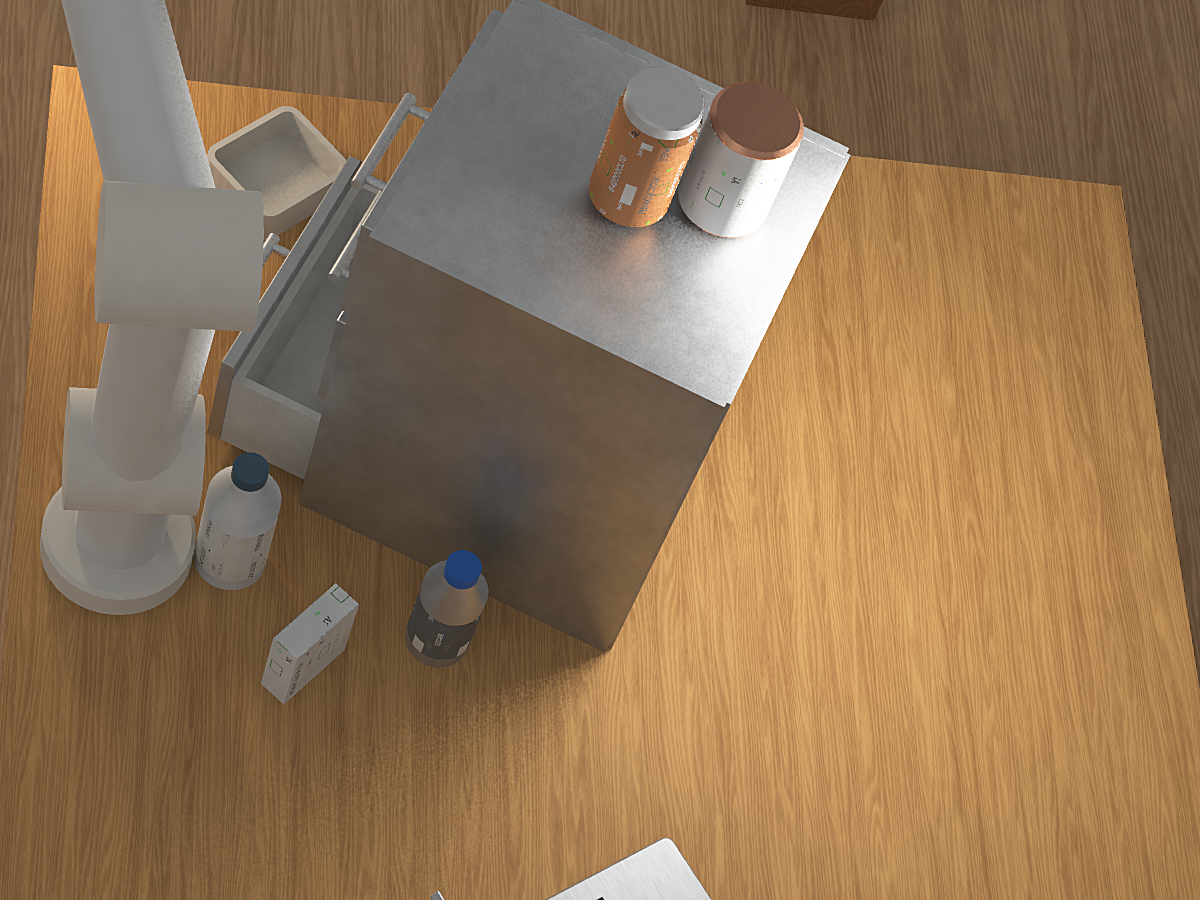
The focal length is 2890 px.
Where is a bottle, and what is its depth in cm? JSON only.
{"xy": [237, 523], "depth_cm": 238.0}
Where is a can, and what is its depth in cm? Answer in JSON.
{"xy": [740, 159], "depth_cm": 218.3}
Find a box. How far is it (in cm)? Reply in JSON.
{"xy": [309, 643], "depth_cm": 236.6}
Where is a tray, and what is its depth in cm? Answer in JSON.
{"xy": [278, 166], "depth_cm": 271.1}
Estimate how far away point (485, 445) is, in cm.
234.7
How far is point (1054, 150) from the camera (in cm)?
395.3
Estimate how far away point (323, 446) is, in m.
2.443
